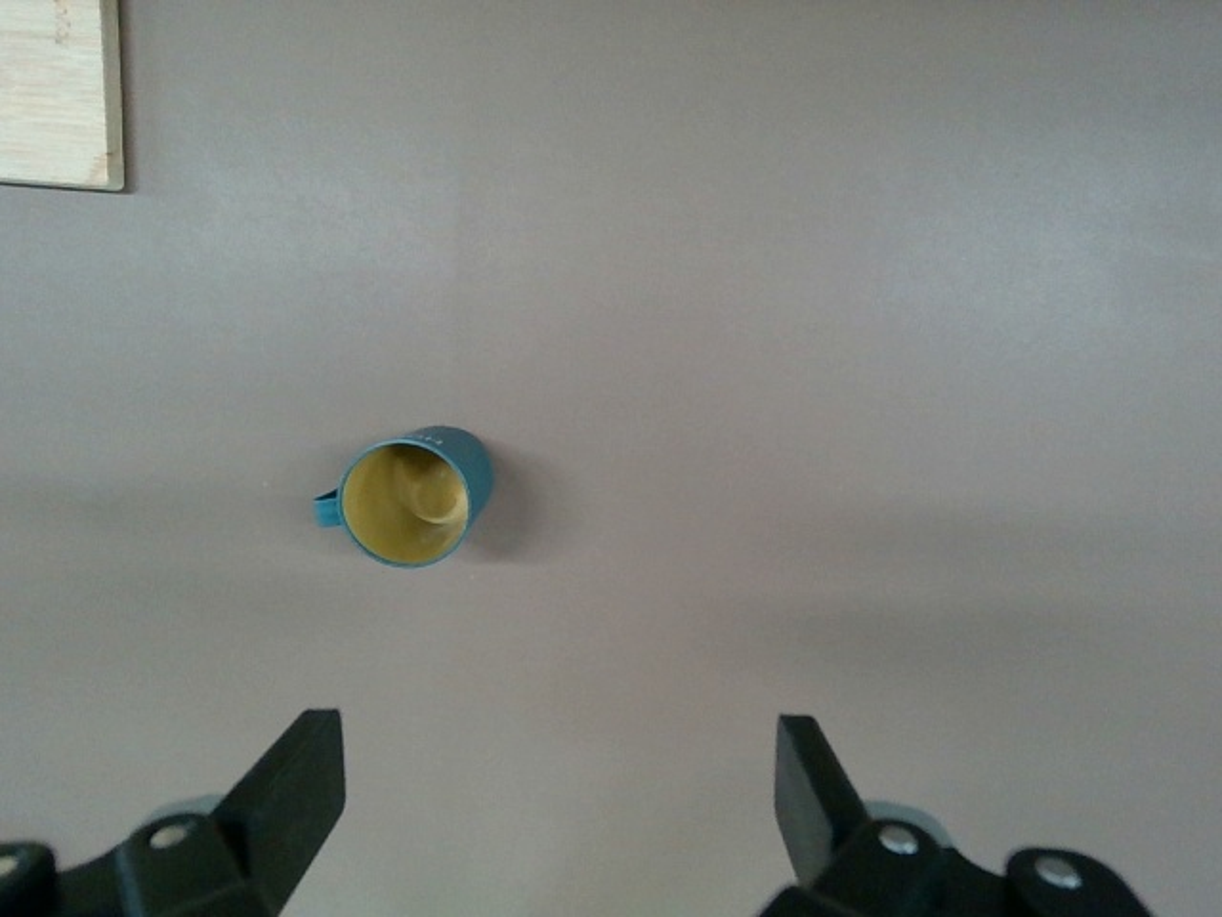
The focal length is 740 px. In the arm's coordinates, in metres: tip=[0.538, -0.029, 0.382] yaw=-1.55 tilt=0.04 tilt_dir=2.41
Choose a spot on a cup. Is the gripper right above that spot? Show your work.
Cup: at (409, 497)
Where the gripper would land: (609, 467)
Offset right in the picture ≈ -0.146 m
Offset up in the picture ≈ -0.019 m
Picture right, in the arm's axes = (cos(yaw), sin(yaw)) = (cos(-1.55), sin(-1.55)) = (0.021, -1.000)
Picture up, in the arm's axes = (-sin(yaw), cos(yaw)) = (1.000, 0.021)
Move = offset right * picture right + offset up * picture up = -0.146 * (0.021, -1.000) + (-0.019) * (1.000, 0.021) = (-0.022, 0.146) m
Goal = tip + move = (0.538, -0.029) + (-0.022, 0.146) = (0.516, 0.117) m
Distance to move = sqrt((-0.022)^2 + 0.146^2) = 0.148 m
Lined up (within 0.02 m)? 0.148 >= 0.02, so no
